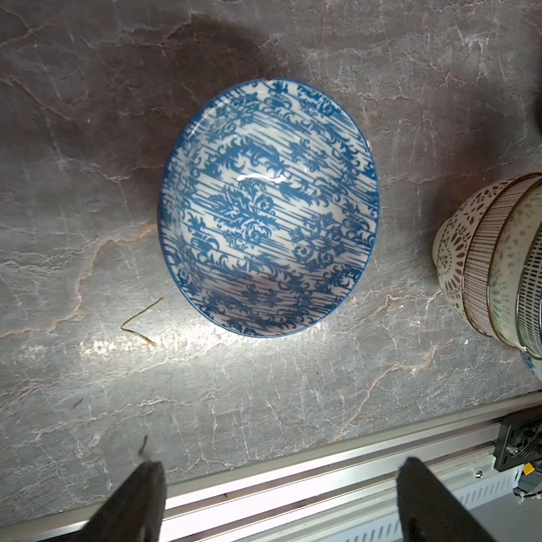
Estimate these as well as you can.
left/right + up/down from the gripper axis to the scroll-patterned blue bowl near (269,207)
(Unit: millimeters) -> Shift 6 mm to the left and 34 mm up.
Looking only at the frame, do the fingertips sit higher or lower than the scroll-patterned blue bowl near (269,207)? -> In the frame, the fingertips appear lower than the scroll-patterned blue bowl near (269,207).
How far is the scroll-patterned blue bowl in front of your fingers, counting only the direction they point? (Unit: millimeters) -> 148 mm or so.
